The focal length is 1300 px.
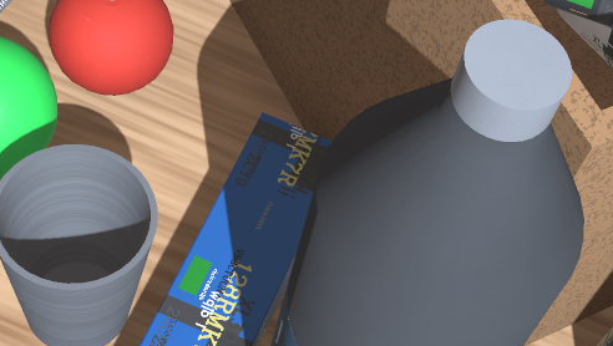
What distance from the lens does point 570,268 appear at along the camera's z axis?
40.7 centimetres

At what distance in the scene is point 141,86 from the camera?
67.8cm

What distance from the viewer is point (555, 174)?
38.2 centimetres

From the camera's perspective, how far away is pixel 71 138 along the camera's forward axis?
0.680 meters

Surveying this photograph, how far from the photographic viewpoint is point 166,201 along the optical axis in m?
0.669

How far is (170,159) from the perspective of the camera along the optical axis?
682 millimetres

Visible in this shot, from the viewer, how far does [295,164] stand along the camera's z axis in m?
0.643

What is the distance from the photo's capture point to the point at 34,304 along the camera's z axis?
1.858 feet
